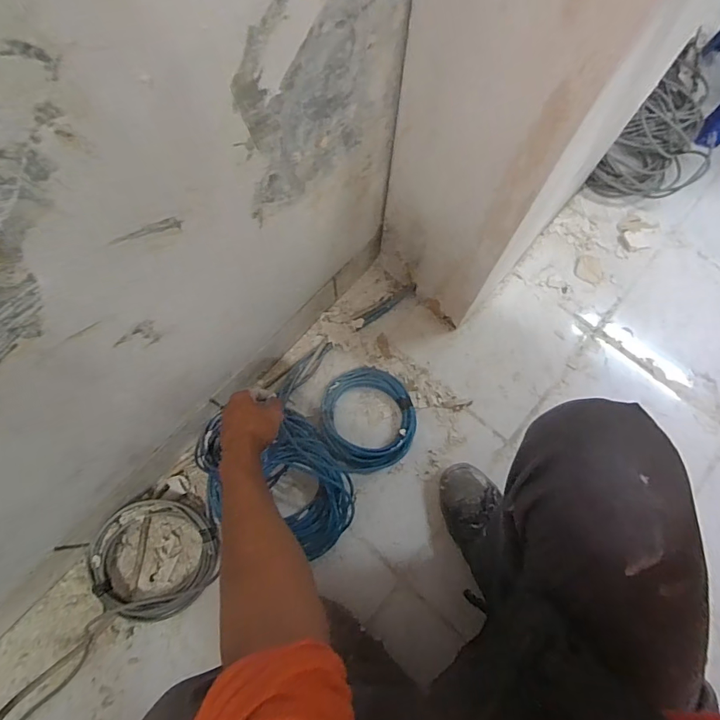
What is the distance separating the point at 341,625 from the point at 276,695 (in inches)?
15.76

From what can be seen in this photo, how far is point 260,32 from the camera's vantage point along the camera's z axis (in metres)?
0.326

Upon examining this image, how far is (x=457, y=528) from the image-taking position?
69.4cm

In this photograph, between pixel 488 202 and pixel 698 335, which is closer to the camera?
pixel 488 202

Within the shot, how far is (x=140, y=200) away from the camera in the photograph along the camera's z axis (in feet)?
1.116

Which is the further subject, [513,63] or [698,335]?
[698,335]

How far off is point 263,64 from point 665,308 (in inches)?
35.43

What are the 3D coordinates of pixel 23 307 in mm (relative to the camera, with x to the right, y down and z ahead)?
(-252, -39, 320)

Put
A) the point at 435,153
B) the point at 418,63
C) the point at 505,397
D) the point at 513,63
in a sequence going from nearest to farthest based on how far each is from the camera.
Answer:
1. the point at 513,63
2. the point at 418,63
3. the point at 435,153
4. the point at 505,397

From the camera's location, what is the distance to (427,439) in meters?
0.777

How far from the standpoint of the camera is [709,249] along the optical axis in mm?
917

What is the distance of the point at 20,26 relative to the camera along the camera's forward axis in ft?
0.708

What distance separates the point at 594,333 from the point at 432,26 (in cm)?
64.7

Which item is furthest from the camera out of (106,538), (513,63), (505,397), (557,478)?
(505,397)

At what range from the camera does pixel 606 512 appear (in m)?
0.329

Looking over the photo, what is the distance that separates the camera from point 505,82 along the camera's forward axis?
416 mm

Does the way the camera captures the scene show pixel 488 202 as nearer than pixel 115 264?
No

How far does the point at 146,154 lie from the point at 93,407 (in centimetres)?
28.1

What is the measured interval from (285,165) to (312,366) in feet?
1.351

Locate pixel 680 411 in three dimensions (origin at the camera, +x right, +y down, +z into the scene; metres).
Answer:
(0.606, 0.097, 0.807)

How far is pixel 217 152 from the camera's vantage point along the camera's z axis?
36.9 centimetres

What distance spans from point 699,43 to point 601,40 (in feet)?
3.669

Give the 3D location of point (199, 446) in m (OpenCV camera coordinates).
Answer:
(-0.269, 0.144, 0.715)
